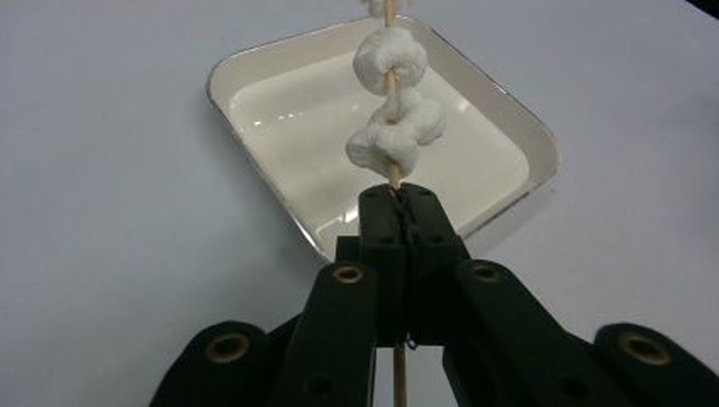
1. Depth ordering question: the shallow white tray seen at (255, 77) in front of the pale table seen at (102, 211) relative to the camera?
No
2. Could you estimate how far the surface at (22, 22) is from the camera? No need to be exact.
21 centimeters
3. 50 centimeters: is the surface at (692, 121) farther than that from the camera?
No
4. Say how far the surface at (256, 309) is from the pale table seen at (102, 211). No need to be exact.
8 centimeters
